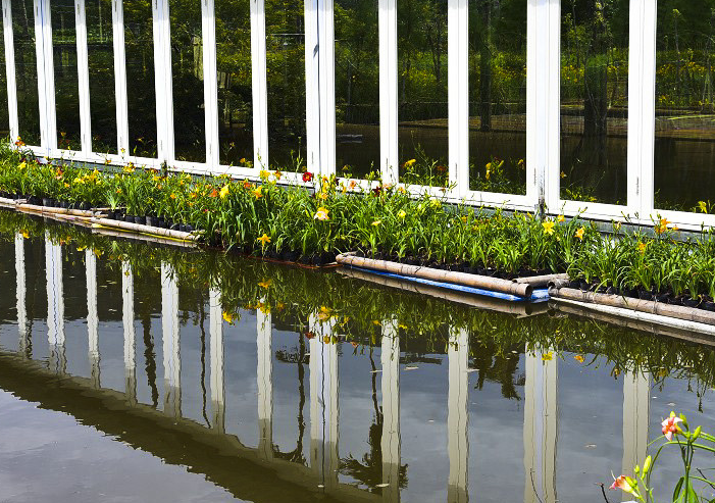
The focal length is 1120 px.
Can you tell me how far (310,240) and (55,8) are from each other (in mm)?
8027

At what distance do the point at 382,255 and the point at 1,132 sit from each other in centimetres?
1005

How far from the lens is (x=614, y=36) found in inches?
383

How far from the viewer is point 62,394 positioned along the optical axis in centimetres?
677

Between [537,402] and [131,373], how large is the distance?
2626 millimetres

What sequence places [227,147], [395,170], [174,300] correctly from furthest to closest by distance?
[227,147] → [395,170] → [174,300]

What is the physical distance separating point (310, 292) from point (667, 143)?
3.29 meters

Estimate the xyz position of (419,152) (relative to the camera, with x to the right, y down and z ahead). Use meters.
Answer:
(0.65, -1.03, 11.59)

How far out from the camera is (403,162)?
464 inches

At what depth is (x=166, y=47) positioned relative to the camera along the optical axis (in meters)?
14.8

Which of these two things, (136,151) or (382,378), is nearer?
(382,378)

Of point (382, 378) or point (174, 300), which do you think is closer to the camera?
point (382, 378)

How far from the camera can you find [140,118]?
15.4 metres

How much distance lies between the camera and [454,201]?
11294mm

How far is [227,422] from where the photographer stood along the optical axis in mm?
6152

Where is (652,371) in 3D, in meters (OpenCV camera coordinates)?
(1.85, 0.75, 6.97)

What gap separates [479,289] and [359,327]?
1.41m

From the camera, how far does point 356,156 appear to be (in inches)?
484

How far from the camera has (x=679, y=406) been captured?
6.23m

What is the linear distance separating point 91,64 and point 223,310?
8384 mm

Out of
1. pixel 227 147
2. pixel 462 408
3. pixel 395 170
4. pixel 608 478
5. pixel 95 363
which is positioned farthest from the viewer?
pixel 227 147

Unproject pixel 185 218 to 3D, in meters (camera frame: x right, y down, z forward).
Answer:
(-1.93, -0.37, 12.59)
